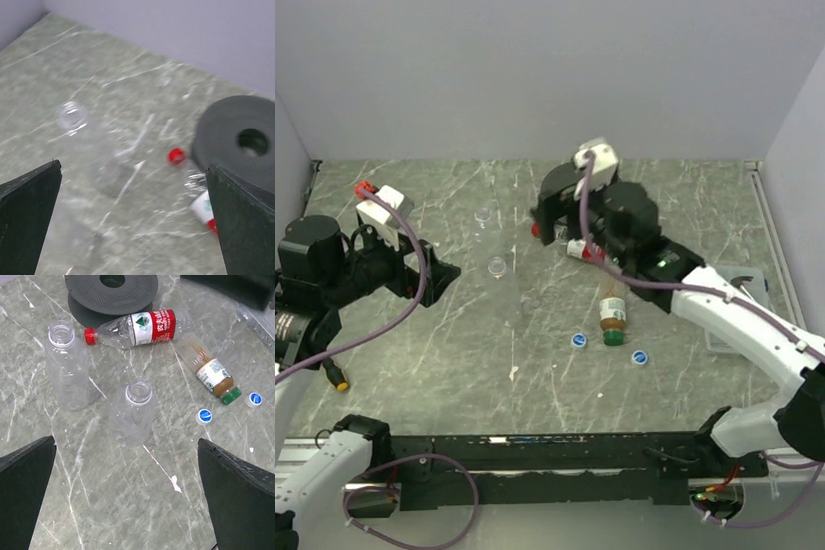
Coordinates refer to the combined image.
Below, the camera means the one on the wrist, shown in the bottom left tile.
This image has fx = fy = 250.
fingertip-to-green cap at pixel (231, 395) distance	40.4 cm
